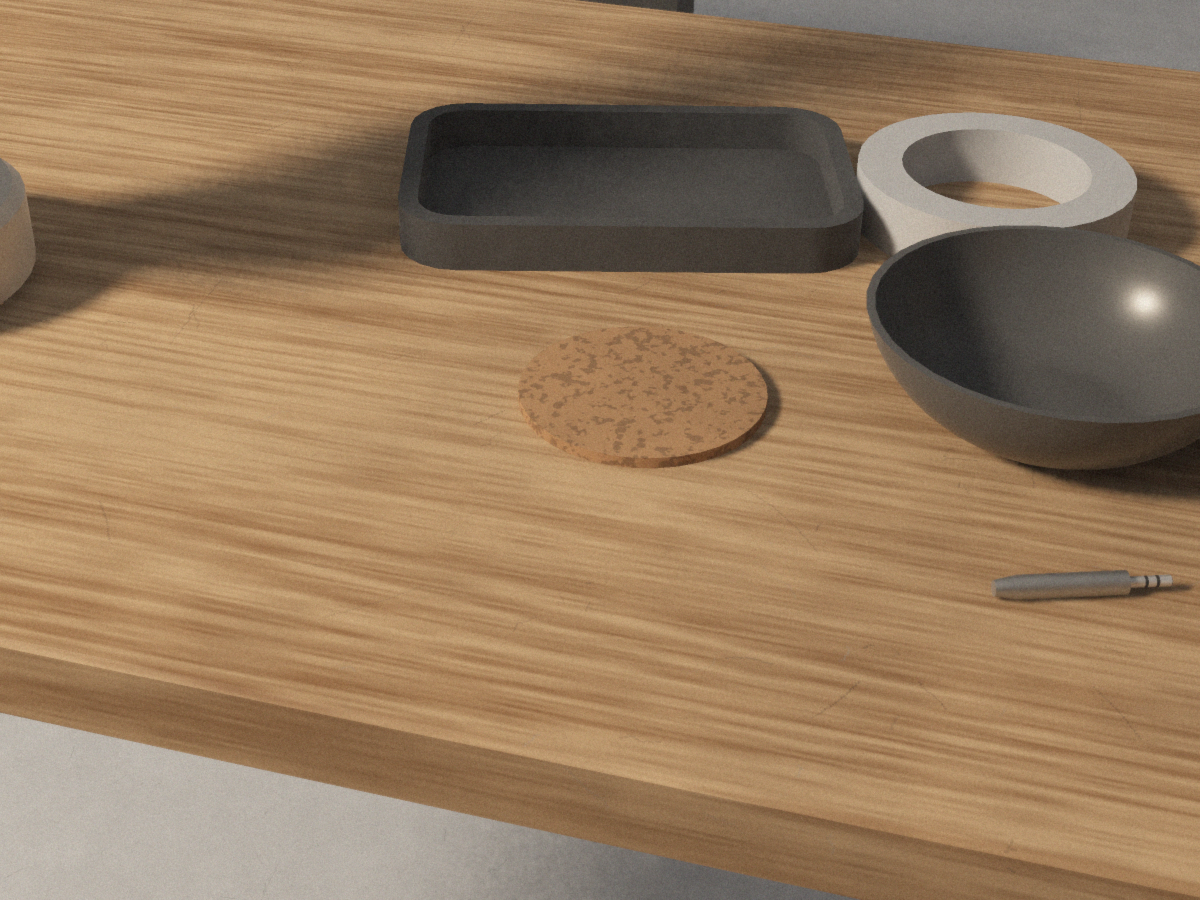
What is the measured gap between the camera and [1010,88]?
2.815ft

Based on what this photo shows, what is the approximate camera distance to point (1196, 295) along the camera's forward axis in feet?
2.036

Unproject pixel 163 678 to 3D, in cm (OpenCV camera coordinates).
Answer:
(-12.1, 6.3, 49.6)

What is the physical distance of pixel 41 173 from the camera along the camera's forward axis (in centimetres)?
75.9

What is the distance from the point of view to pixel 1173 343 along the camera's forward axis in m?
0.623

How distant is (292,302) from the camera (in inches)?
26.42

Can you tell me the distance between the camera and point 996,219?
0.686m

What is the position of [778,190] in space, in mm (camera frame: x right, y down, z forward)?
(75, -109, 752)

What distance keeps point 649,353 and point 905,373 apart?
10.5 cm

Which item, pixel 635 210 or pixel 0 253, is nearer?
pixel 0 253

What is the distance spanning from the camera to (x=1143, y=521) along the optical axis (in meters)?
0.564

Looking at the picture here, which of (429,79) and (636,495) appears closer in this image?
(636,495)

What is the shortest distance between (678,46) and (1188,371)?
0.370 metres

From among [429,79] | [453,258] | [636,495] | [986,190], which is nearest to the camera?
[636,495]

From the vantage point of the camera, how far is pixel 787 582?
53.5 cm

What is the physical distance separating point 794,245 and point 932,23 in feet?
8.648

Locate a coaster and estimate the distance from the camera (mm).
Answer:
[642, 397], 612 mm

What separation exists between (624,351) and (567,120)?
0.179 meters
